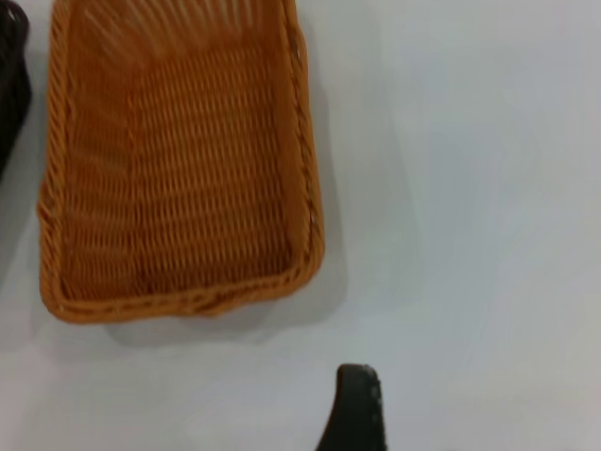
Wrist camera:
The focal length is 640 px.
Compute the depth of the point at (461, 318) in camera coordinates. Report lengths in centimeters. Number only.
47.4
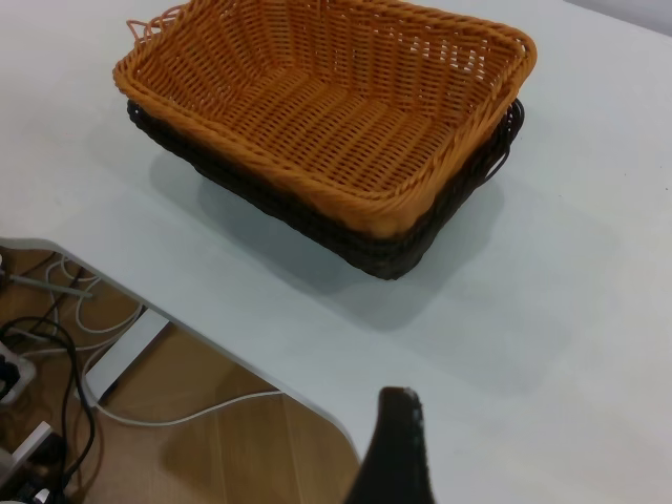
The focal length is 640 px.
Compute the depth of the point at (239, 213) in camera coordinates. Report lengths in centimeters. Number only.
60.5
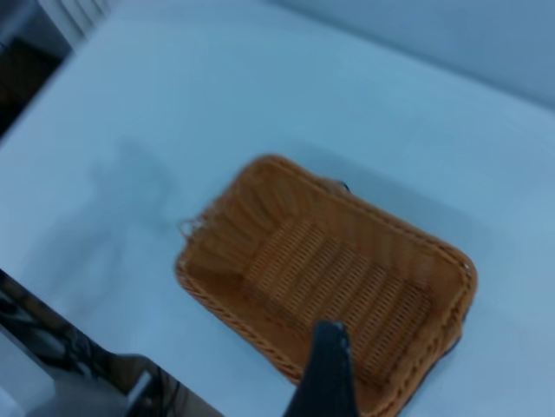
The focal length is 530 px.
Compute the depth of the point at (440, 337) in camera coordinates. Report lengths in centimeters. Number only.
50.0
